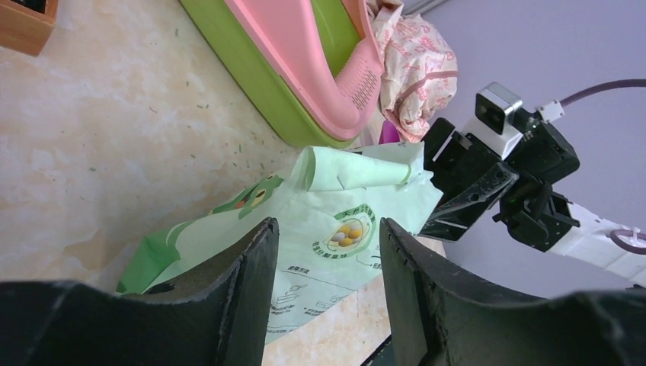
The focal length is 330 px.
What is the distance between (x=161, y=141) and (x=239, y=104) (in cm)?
12.6

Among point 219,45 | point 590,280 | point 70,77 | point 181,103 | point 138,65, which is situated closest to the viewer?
point 70,77

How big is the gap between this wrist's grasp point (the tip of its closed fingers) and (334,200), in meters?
0.037

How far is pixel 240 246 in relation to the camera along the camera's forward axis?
107mm

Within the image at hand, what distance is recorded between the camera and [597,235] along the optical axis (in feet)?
1.335

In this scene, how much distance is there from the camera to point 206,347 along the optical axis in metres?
0.063

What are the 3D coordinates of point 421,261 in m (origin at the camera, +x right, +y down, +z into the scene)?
(0.027, 0.022, 0.094)

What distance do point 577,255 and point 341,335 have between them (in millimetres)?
335

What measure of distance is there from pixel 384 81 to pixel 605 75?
486 millimetres

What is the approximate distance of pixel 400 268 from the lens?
0.105 meters

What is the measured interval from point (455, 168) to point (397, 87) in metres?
0.451

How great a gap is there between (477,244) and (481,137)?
64.5 centimetres

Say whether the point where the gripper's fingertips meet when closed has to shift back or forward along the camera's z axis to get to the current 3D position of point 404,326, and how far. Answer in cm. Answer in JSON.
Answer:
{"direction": "back", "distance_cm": 5.0}

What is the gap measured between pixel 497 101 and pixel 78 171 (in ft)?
1.255

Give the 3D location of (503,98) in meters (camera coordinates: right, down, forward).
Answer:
(0.174, -0.084, 0.326)

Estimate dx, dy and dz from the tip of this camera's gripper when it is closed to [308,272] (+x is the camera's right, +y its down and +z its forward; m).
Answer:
(-0.013, 0.039, 0.065)

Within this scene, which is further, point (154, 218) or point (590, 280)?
point (590, 280)

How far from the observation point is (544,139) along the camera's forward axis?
364mm

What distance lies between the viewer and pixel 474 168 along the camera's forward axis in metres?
0.354

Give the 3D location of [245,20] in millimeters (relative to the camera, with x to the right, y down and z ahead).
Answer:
(-87, -171, 344)

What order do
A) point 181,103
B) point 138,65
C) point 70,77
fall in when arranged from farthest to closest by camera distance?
point 181,103 → point 138,65 → point 70,77

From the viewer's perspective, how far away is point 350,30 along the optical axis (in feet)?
1.892

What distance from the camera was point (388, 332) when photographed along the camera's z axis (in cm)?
56.4

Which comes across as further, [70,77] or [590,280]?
[590,280]

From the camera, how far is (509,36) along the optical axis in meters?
0.823

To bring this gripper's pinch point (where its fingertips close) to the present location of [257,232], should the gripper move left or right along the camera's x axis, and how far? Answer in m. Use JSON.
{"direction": "left", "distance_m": 0.026}
